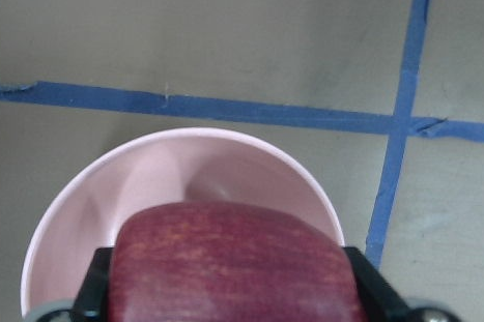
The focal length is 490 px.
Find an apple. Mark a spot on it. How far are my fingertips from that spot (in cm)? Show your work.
Where the fingertips would meet: at (226, 272), depth ≈ 15.9 cm
Apple: at (235, 309), depth ≈ 11.3 cm
Ahead = object depth − fingertip depth = 11.3 − 15.9 = -4.6 cm
Right of the fingertips ≈ -0.1 cm
Down from the fingertips ≈ -0.2 cm
Distance = √(ahead² + right² + down²) = √((-4.6)² + (-0.1)² + (-0.2)²) = 4.6 cm
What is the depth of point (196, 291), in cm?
11.6
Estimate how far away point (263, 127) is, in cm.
22.7
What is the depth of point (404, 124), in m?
0.240
